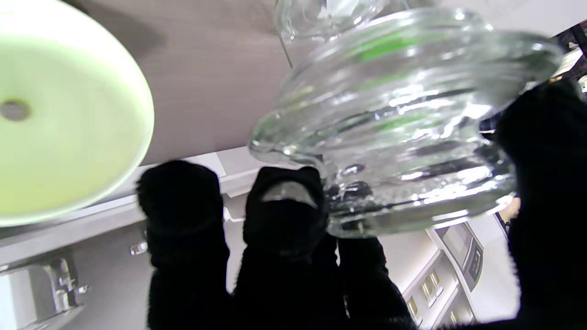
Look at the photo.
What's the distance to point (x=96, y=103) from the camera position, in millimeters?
172 mm

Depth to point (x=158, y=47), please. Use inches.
7.8 in

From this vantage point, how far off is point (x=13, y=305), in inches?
11.9 in

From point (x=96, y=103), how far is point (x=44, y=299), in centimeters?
32.4 cm

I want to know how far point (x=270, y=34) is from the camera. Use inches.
9.2 in

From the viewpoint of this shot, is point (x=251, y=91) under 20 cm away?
No

